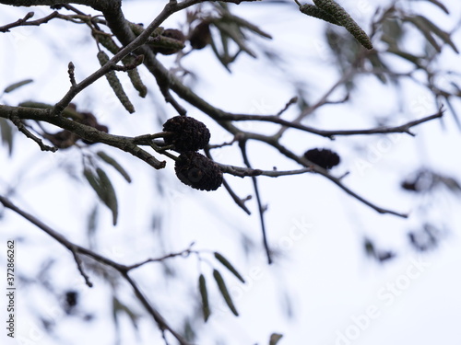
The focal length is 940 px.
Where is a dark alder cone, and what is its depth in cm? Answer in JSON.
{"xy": [198, 171], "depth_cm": 30.2}
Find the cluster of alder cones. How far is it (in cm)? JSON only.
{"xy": [189, 155], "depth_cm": 30.5}
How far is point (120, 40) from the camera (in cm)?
36.9
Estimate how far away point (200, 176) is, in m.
0.30
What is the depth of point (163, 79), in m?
0.43
